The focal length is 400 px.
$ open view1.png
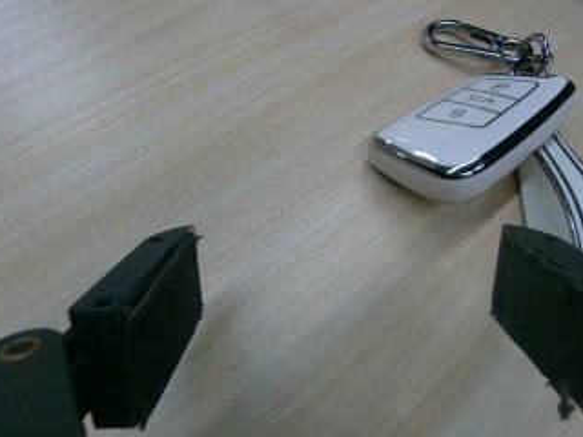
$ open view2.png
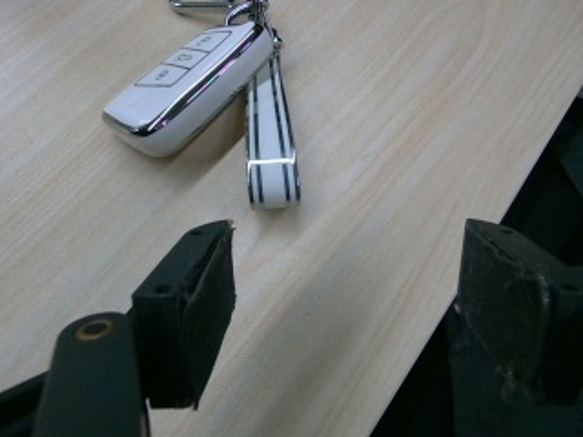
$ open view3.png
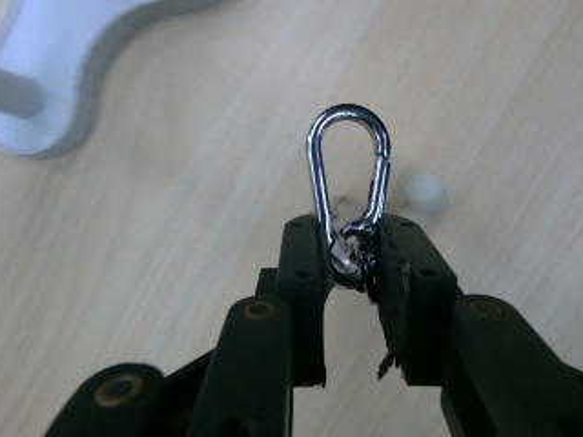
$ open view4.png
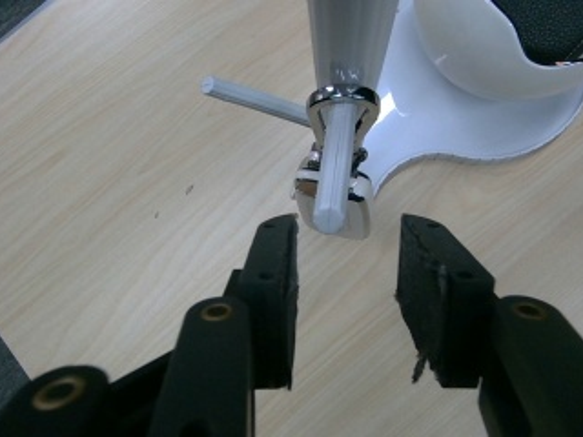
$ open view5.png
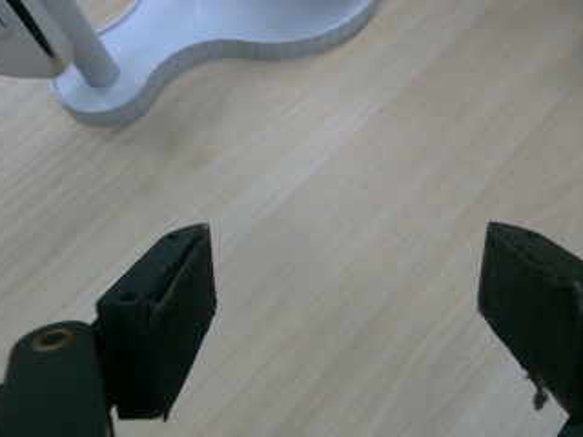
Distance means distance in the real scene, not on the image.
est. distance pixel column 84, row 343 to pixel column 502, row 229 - 87 mm.
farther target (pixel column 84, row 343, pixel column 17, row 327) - Pixel column 17, row 327.
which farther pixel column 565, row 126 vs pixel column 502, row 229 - Pixel column 565, row 126.
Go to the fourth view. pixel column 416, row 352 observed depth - 291 mm.
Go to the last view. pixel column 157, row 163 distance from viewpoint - 242 mm.
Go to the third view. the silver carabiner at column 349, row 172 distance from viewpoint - 197 mm.
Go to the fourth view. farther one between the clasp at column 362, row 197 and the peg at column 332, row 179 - The clasp.
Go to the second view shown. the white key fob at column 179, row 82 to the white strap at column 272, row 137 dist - 39 mm.
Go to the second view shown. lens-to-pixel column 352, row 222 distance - 151 mm.
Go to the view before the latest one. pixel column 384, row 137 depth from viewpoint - 298 mm.
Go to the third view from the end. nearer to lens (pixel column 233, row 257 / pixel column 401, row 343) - Pixel column 401, row 343.
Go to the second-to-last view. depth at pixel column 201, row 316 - 71 mm.
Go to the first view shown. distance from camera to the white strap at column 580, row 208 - 110 mm.
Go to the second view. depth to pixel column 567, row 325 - 62 mm.
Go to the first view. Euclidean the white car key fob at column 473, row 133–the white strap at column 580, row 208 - 38 mm.
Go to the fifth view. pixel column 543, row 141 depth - 246 mm.
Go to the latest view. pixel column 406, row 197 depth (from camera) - 234 mm.
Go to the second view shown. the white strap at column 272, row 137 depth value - 142 mm.
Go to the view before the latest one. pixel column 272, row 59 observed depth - 329 mm.
